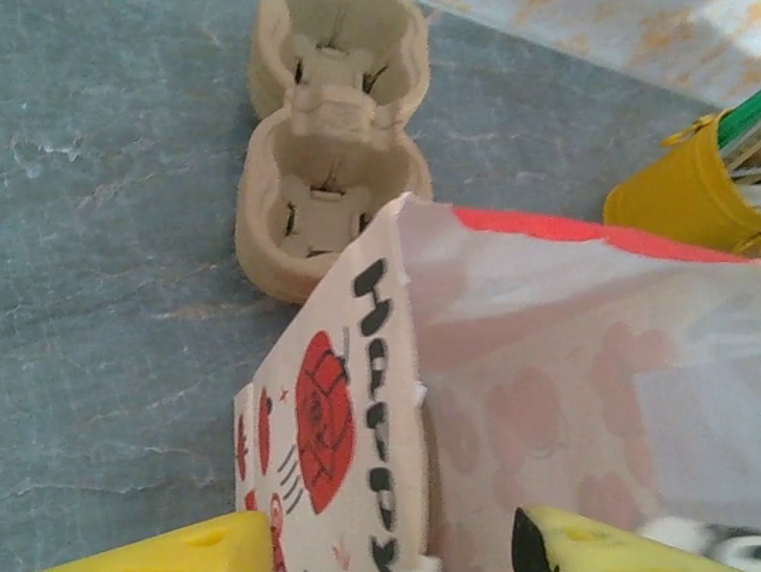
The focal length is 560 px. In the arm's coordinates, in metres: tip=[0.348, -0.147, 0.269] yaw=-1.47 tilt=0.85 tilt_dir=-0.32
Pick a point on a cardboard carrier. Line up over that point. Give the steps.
Cardboard carrier: at (333, 187)
Going straight down, the gripper lands at: (210, 514)
Error right in the image ≈ 0.054 m
Error up in the image ≈ 0.196 m
Image right, in the arm's axes = (cos(yaw), sin(yaw)) = (cos(-1.47), sin(-1.47)) = (0.101, -0.995)
Image up, in the arm's axes = (-sin(yaw), cos(yaw)) = (0.995, 0.101)
Move = error right · image right + error up · image up = 0.054 · (0.101, -0.995) + 0.196 · (0.995, 0.101) = (0.200, -0.034) m
Target = tip + move = (0.348, -0.147) + (0.200, -0.034) = (0.548, -0.181) m
Length of the move = √(0.200² + (-0.034)²) = 0.203 m
Lined up already (within 0.02 m)? 0.203 ≥ 0.02, so no
